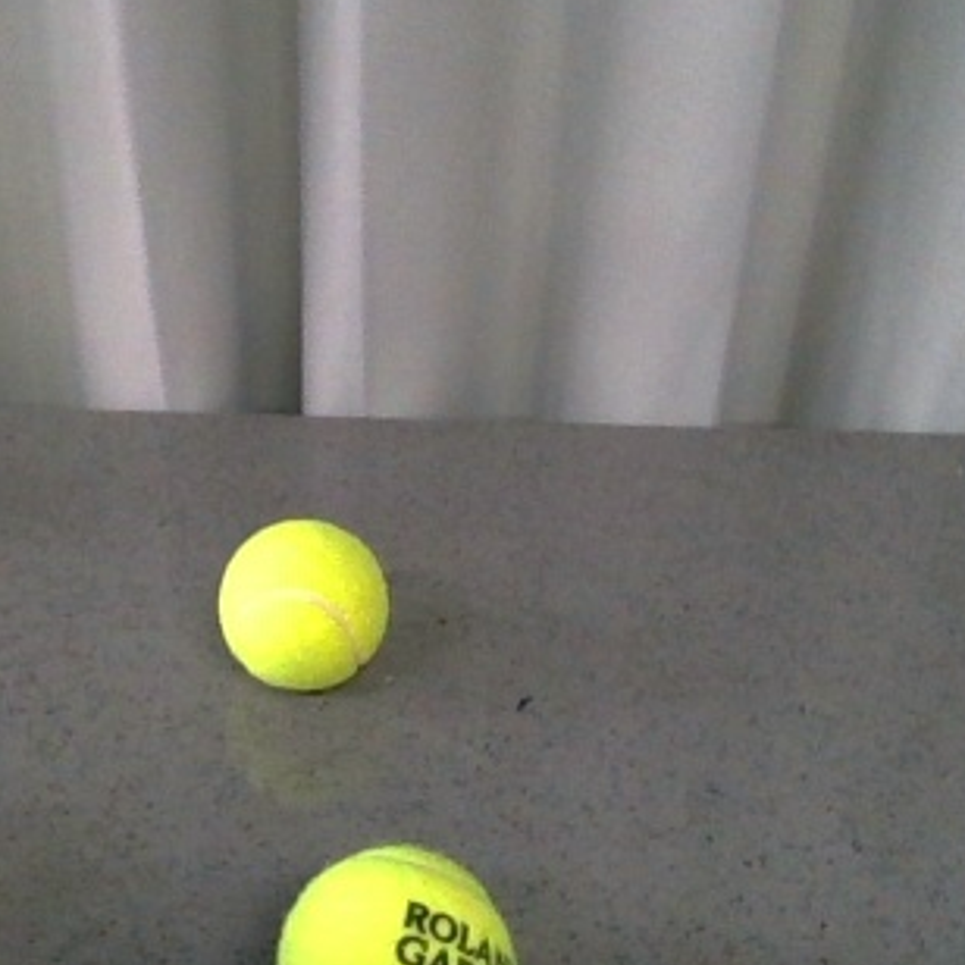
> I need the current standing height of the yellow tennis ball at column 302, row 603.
0.066 m
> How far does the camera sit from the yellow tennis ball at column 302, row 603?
0.469 m
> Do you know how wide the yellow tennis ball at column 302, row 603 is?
0.064 m
